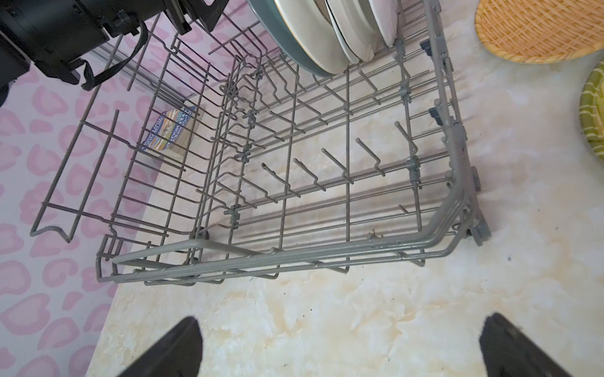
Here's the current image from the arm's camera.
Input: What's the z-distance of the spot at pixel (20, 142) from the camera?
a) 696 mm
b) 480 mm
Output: a)
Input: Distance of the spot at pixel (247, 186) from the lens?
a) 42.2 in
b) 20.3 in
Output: b)
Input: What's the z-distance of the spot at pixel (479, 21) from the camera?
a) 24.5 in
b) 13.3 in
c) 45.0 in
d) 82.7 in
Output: b)
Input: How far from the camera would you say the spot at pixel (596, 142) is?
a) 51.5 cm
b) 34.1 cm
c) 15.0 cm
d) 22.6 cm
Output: d)
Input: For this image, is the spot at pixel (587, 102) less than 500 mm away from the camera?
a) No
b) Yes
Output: b)
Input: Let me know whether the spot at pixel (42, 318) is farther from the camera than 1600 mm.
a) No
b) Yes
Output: a)
